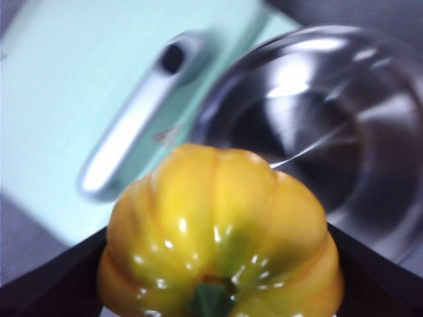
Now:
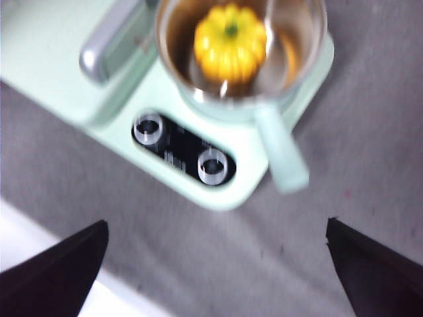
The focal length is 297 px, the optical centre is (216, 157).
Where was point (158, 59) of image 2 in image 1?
hidden
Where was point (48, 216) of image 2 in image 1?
hidden
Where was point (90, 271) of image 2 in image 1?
on the gripper
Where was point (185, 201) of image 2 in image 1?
hidden
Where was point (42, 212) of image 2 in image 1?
hidden
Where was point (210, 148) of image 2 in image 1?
hidden
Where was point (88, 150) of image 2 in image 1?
hidden
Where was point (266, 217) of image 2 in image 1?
out of view
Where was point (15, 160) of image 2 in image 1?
[20, 235]
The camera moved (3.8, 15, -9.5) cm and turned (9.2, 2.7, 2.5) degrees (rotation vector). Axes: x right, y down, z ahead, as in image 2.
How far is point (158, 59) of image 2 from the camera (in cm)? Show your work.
Match in image 1: hidden, so can't triangulate
Depth by eye ≈ 36.1 cm
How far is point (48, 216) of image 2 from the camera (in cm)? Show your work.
Match in image 1: hidden, so can't triangulate
Depth by eye ≈ 39.6 cm
